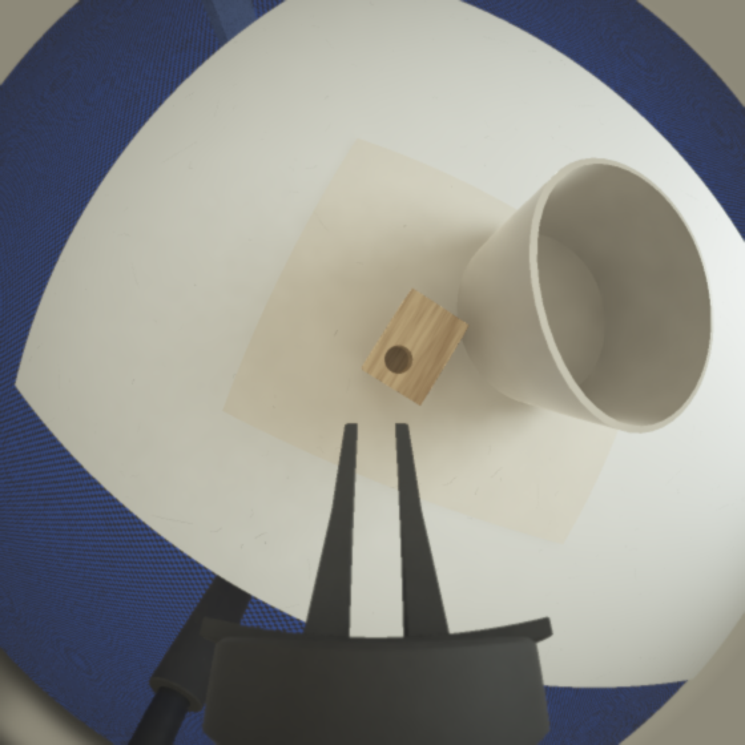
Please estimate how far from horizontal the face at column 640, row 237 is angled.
Roughly 89 deg

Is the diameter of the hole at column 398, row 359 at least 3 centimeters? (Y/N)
N

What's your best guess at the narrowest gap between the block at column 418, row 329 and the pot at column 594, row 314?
Roughly 1 centimeter

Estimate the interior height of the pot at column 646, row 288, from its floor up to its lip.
Roughly 13 centimeters

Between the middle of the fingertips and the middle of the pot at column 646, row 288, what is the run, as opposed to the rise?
Roughly 17 centimeters

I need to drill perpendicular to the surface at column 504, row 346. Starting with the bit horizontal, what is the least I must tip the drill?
Roughly 1 deg

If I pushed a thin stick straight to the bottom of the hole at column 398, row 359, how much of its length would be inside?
Roughly 2 centimeters

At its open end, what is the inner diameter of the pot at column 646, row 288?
Roughly 16 centimeters

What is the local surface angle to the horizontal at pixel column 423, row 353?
Roughly 0 deg

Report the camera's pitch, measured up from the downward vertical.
Roughly 3 deg

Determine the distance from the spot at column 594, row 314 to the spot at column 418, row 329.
Roughly 20 centimeters

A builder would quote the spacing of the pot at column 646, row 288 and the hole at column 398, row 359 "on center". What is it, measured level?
Roughly 15 centimeters

